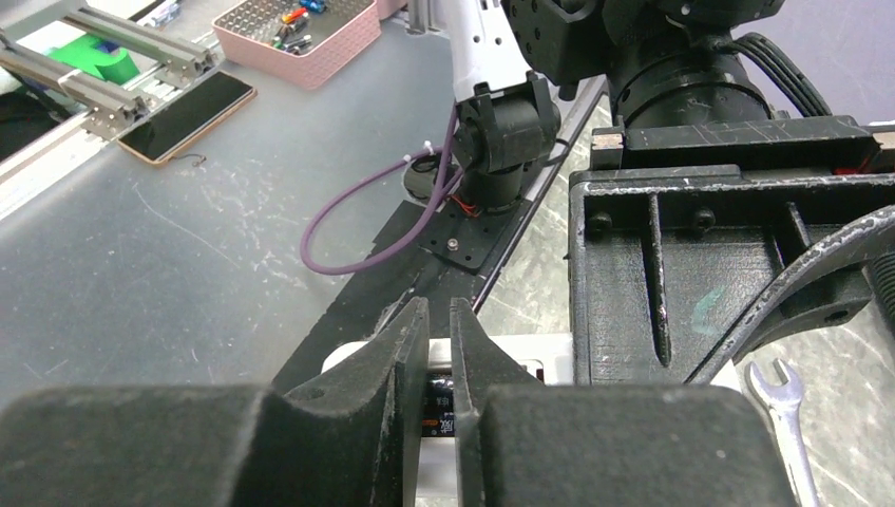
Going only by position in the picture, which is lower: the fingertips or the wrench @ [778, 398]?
In the picture, the wrench @ [778, 398] appears lower than the fingertips.
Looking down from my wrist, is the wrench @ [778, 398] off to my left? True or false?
false
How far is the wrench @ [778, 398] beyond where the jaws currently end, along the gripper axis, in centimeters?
The wrench @ [778, 398]: 7.2 centimeters.
